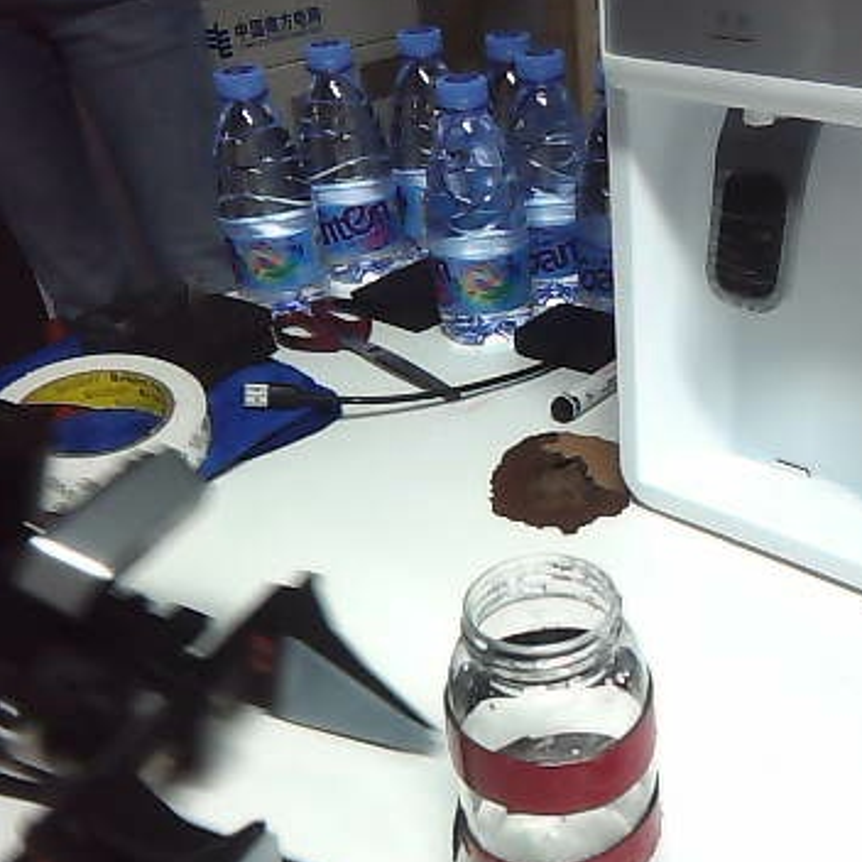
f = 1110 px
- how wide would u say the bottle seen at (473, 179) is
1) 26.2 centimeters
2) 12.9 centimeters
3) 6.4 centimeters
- 3
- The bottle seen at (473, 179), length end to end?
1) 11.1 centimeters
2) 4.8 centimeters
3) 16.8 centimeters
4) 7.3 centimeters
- 3
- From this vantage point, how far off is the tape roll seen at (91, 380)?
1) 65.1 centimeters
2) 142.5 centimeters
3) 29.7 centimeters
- 1
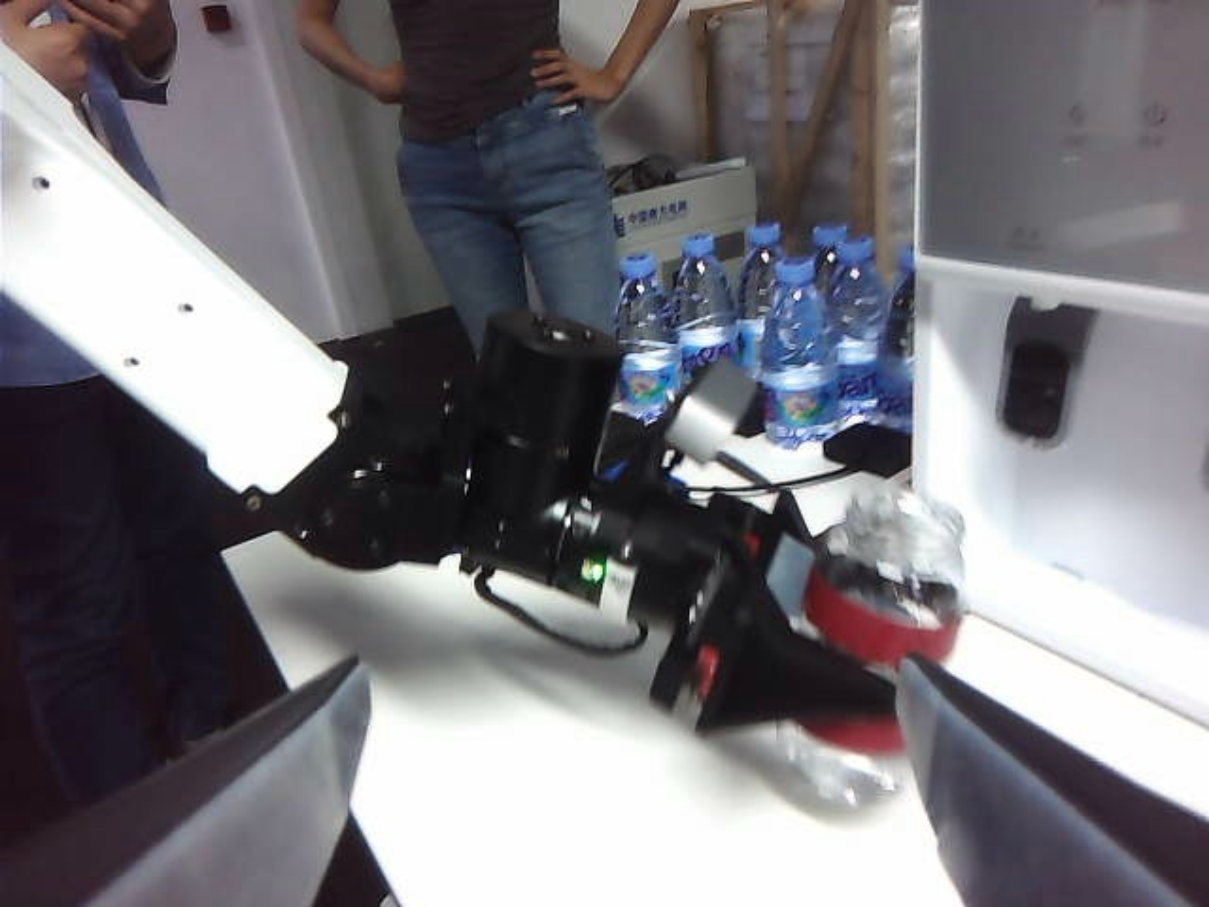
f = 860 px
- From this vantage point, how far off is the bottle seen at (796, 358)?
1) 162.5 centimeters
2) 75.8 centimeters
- 2
